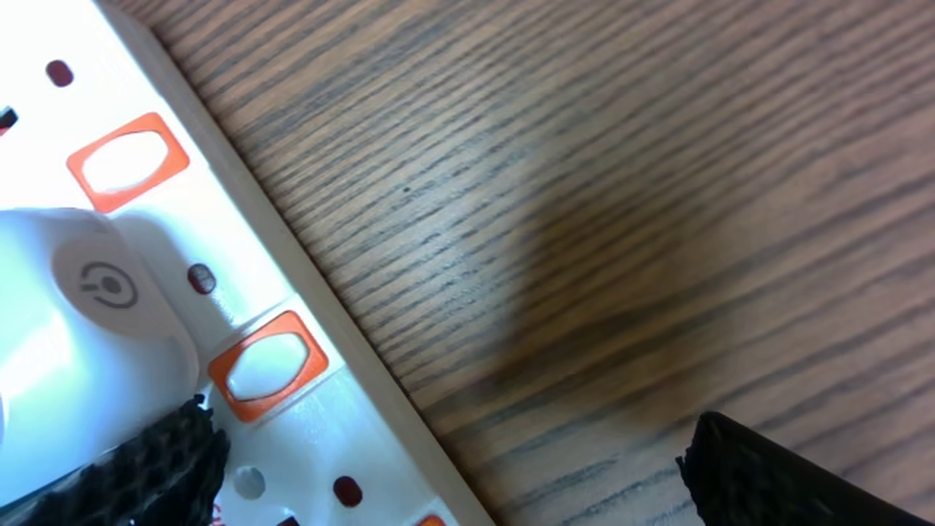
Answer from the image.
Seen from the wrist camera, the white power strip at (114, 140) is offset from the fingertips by 7.5 cm to the left.
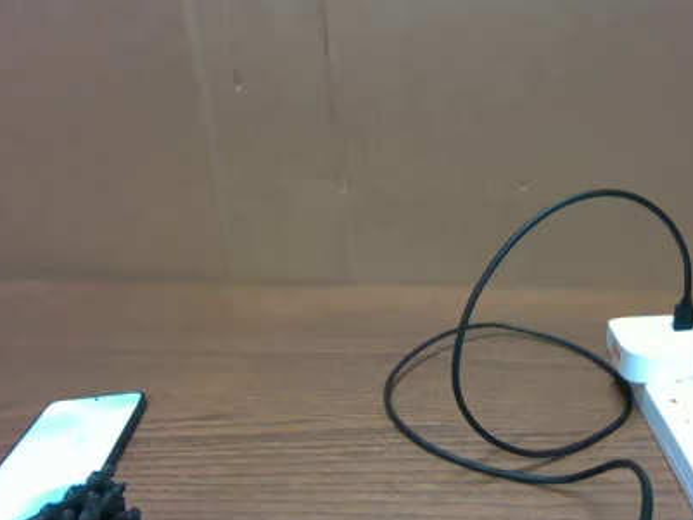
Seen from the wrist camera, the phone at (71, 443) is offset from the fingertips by 24.9 cm to the left.
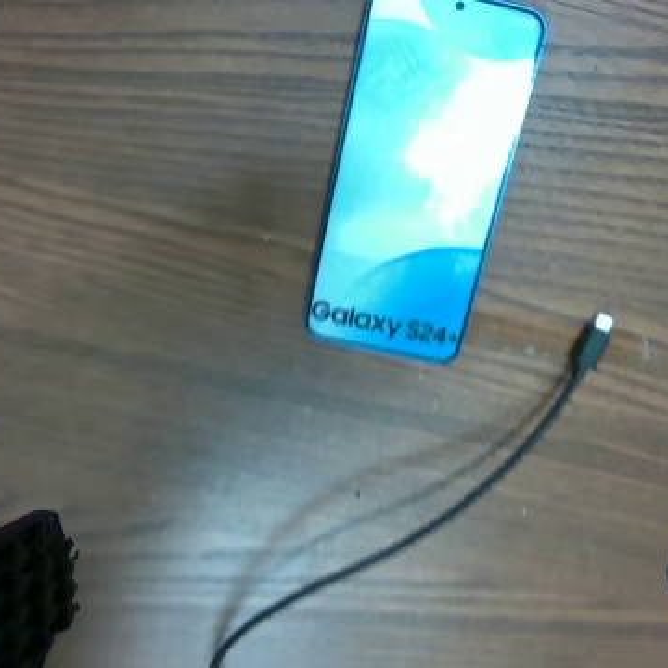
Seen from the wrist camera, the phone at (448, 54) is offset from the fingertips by 3.6 cm to the right.
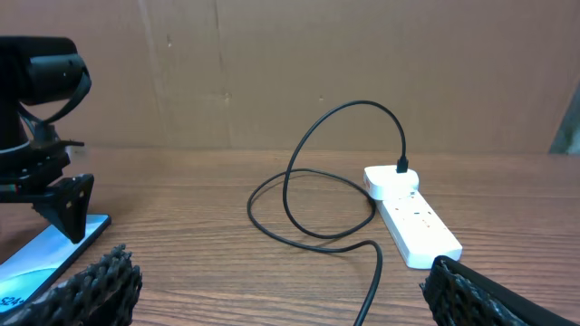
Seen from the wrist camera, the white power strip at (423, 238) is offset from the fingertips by 15.8 cm to the right.
